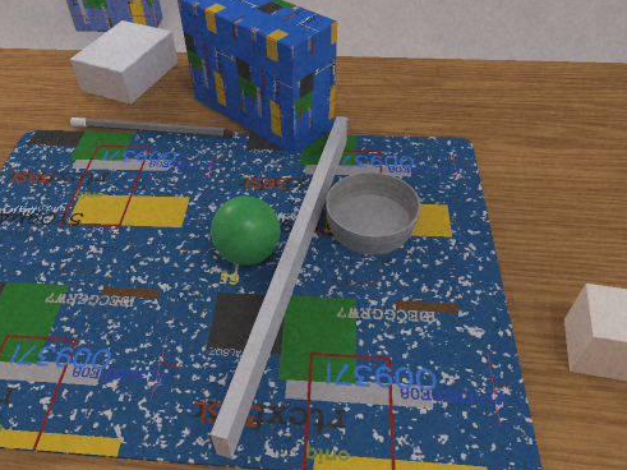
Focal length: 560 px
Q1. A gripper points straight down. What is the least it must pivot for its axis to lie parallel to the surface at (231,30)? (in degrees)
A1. 1

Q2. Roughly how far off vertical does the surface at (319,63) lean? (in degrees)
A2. 0

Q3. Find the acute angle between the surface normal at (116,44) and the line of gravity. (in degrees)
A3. 0

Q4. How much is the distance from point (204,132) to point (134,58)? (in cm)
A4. 10.1

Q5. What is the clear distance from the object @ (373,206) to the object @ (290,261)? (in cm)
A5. 0.5

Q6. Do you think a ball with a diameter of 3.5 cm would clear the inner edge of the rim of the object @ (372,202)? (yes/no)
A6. Yes

